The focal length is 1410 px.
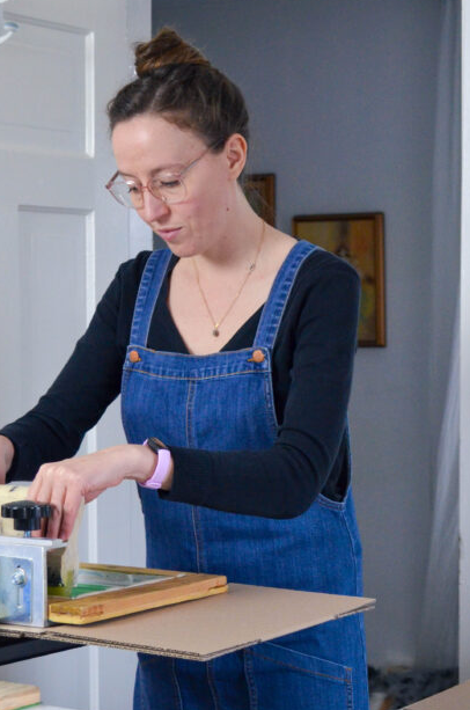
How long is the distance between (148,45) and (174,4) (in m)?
3.30

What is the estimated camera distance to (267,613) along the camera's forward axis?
5.00 ft

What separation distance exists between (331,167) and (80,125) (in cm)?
208

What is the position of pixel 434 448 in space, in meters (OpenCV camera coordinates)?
(0.67, 0.31, 4.72)

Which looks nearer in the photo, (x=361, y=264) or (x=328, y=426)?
(x=328, y=426)

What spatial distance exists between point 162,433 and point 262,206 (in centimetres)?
43

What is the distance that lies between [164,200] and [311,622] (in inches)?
25.1

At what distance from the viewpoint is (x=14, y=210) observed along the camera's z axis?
276 centimetres

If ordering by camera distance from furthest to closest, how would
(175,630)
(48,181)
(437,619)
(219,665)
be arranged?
1. (437,619)
2. (48,181)
3. (219,665)
4. (175,630)

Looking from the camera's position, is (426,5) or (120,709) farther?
(426,5)

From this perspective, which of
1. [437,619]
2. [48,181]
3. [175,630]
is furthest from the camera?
[437,619]

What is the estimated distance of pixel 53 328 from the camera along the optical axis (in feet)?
9.54

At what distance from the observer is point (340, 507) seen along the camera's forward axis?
1842 mm

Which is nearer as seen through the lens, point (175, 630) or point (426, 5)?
point (175, 630)

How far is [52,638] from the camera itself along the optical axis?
4.86 feet

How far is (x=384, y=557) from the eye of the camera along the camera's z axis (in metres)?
4.84

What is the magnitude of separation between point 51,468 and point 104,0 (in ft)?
5.44

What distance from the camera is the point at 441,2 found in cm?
469

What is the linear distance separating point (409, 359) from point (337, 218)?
551 mm

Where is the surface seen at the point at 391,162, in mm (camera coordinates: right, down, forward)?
(533, -652, 4824)

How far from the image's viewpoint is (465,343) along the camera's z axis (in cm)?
274

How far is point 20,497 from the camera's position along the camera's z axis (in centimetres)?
163

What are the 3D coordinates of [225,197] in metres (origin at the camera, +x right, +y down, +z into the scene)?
(-0.01, -0.21, 1.89)
